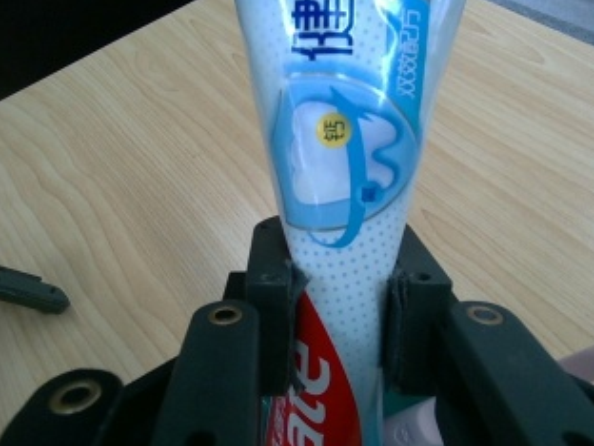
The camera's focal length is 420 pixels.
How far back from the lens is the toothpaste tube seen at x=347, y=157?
7.1cm.

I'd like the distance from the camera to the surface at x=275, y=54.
6.8cm.

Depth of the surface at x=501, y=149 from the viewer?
27.5cm.

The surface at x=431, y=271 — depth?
7.8cm.

